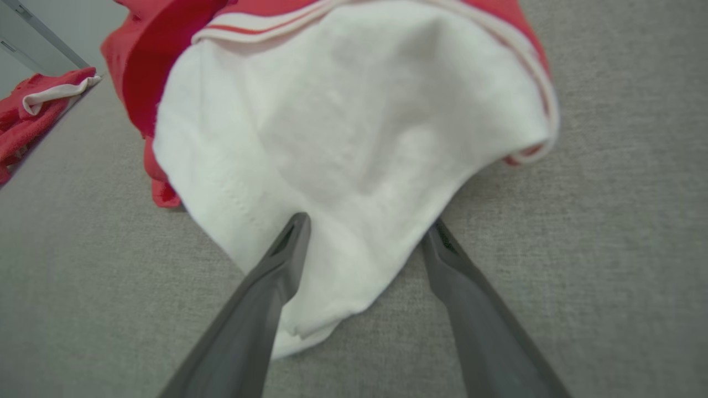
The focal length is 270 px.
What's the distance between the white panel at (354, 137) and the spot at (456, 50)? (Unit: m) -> 0.038 m
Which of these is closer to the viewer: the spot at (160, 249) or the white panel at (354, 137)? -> The white panel at (354, 137)
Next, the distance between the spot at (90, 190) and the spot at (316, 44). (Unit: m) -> 0.224 m
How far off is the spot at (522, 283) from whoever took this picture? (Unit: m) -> 0.086 m
